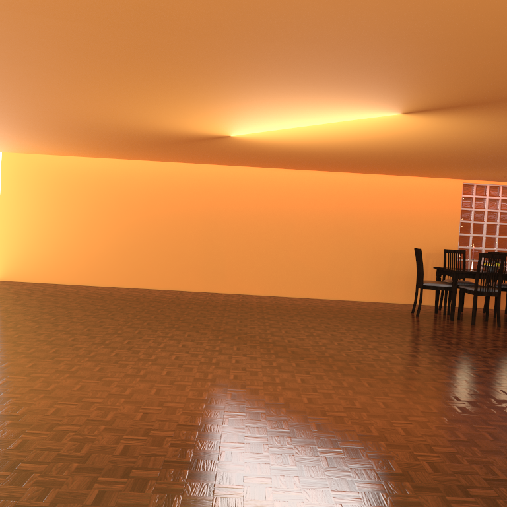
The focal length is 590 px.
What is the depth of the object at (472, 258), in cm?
690.5
